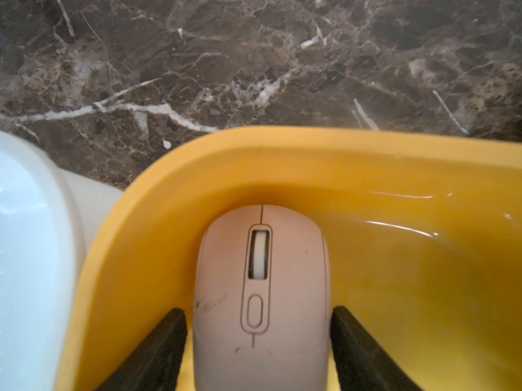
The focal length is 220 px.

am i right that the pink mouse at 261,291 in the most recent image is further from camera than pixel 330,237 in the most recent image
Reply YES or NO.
NO

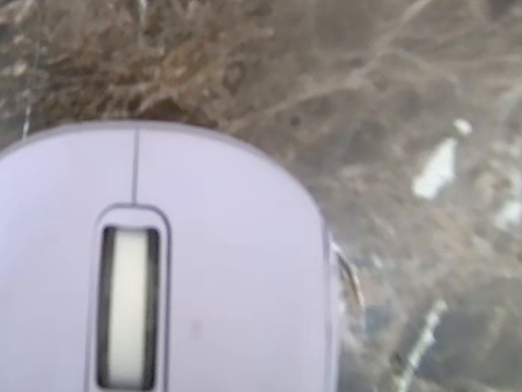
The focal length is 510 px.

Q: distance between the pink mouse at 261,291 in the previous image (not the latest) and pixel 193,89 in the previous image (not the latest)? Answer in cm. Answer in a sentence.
In the real scene, the pink mouse at 261,291 in the previous image (not the latest) and pixel 193,89 in the previous image (not the latest) are separated by 11.9 centimeters, point to point.

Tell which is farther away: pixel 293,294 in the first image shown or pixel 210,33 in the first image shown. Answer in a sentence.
Of pixel 293,294 in the first image shown and pixel 210,33 in the first image shown, the more remote from the camera is pixel 210,33 in the first image shown.

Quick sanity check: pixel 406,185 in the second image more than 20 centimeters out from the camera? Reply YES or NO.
NO

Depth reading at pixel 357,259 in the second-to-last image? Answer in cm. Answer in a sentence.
Pixel 357,259 in the second-to-last image lies at roughly 11.0 centimeters from the camera.

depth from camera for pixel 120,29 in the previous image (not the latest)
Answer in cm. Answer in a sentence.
The depth of pixel 120,29 in the previous image (not the latest) is 15.1 centimeters.

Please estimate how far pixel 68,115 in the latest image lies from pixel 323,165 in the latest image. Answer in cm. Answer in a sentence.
The distance of pixel 68,115 in the latest image from pixel 323,165 in the latest image is about 4.9 centimeters.

